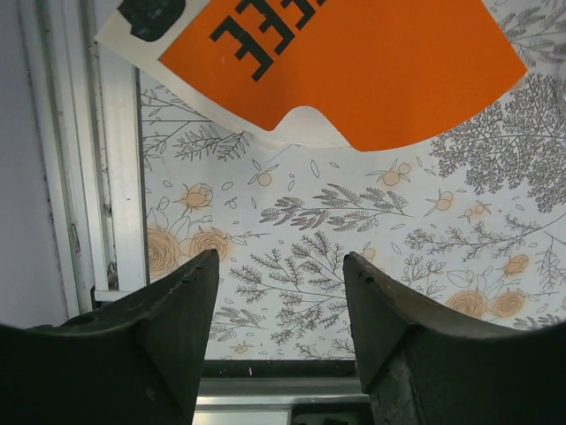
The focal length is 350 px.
**Question:** So how far away from us is point x=150, y=209 in this picture in cm? Roughly is fine. Answer in a sentence.
**Answer:** Point x=150, y=209 has a depth from the camera of 24 cm.

**Question:** Is point x=471, y=204 at a shallower depth than point x=142, y=390? Reply YES or NO.
**Answer:** NO

**Question:** I'm trying to figure out how much farther back point x=44, y=260 is than point x=262, y=154. Any idea in cm? Roughly is fine. Answer in a sentence.
**Answer:** Depth-wise, point x=44, y=260 exceeds point x=262, y=154 by 4 cm.

**Question:** closest to cam between point x=103, y=287 and point x=505, y=15? Answer in a sentence.
**Answer:** Between point x=103, y=287 and point x=505, y=15, the one closer to the camera is point x=505, y=15.

**Question:** distance point x=505, y=15 and point x=103, y=287
Give it in cm. Roughly is fine. Answer in a sentence.
**Answer:** The Euclidean distance from point x=505, y=15 to point x=103, y=287 measures 34 cm.

**Question:** Next, the distance between point x=262, y=154 and point x=471, y=204. Give it in cm. Roughly is fine. Answer in a sentence.
**Answer:** A string stretched from point x=262, y=154 to point x=471, y=204 would measure 16 cm.

**Question:** how far apart point x=150, y=209 and point x=142, y=390
Give it in cm. Roughly is fine. Answer in a sentence.
**Answer:** A string stretched from point x=150, y=209 to point x=142, y=390 would measure 18 cm.

